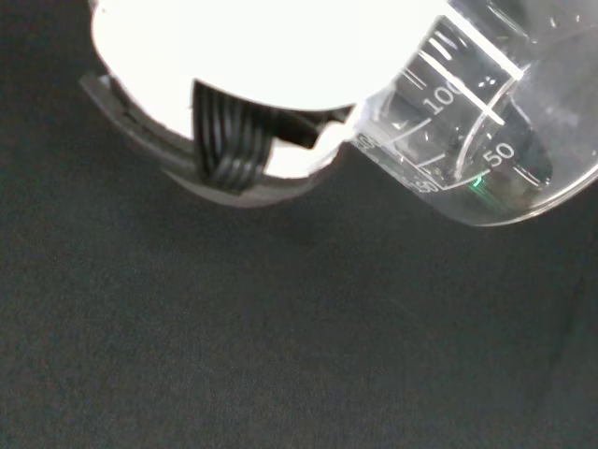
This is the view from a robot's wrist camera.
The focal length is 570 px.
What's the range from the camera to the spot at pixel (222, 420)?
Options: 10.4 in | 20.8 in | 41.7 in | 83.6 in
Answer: 10.4 in
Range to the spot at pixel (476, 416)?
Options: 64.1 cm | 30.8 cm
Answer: 30.8 cm
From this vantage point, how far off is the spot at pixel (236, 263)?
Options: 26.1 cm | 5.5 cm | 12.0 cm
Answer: 26.1 cm
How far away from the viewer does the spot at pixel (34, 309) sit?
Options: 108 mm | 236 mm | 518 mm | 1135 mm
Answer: 236 mm
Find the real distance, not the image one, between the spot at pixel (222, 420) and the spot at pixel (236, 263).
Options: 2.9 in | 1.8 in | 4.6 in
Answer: 2.9 in
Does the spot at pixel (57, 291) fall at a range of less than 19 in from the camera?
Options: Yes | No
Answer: Yes
